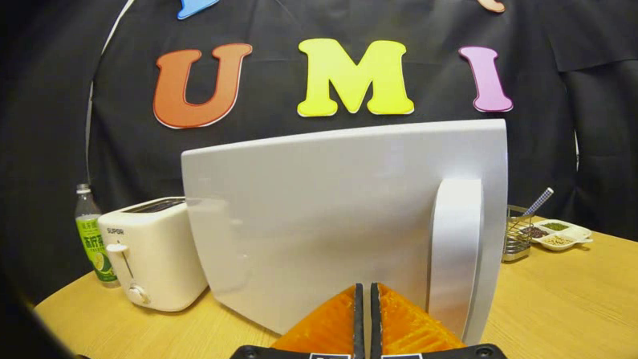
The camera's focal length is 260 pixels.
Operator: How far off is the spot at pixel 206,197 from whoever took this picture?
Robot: 0.24 m.
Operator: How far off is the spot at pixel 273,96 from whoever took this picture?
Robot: 0.67 m.
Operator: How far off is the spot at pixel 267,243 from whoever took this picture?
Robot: 0.20 m.
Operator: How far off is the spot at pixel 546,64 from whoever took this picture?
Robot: 0.64 m.
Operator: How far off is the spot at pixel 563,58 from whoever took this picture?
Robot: 0.57 m.
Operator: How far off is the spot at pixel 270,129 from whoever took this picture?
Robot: 0.67 m.
